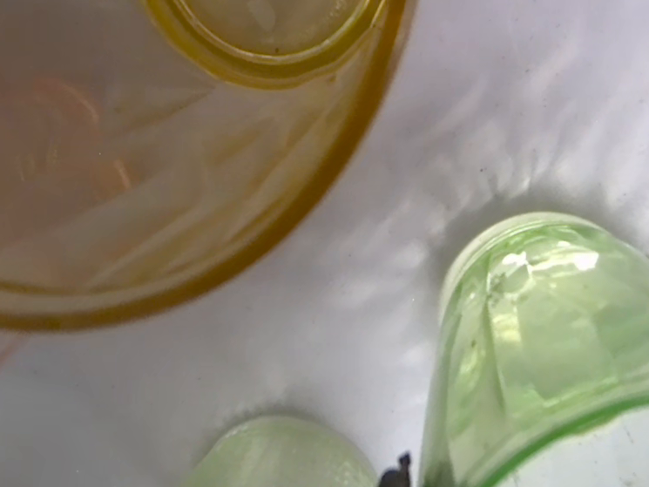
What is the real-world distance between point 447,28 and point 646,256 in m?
0.073

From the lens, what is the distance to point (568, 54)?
0.125 metres

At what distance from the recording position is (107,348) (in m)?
0.186

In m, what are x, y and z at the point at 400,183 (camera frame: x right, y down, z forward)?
(0.020, -0.015, 0.148)

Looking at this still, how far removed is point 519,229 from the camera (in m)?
0.143

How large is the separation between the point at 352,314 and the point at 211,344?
4.2cm

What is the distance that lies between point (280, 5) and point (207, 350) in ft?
0.304

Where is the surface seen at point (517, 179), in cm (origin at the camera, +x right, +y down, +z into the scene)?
(4.8, -1.5, 14.0)

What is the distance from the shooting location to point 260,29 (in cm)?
13.9

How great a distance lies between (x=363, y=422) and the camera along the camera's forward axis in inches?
6.95

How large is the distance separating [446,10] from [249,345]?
0.101m

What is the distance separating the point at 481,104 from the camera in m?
0.135

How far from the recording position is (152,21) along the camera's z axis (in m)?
0.147

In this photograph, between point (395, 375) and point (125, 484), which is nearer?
point (395, 375)

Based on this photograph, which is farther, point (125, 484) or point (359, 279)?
point (125, 484)

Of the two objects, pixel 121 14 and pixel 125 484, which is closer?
pixel 121 14

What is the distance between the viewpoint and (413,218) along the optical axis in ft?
0.493

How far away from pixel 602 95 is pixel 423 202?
0.164ft

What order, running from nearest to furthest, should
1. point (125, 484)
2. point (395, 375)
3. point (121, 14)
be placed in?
point (121, 14)
point (395, 375)
point (125, 484)

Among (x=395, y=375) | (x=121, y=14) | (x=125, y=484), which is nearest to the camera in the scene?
(x=121, y=14)

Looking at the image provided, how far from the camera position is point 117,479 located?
203 millimetres

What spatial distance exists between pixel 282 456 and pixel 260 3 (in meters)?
0.109

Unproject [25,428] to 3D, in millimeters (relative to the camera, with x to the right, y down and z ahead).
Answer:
(-87, 50, 203)
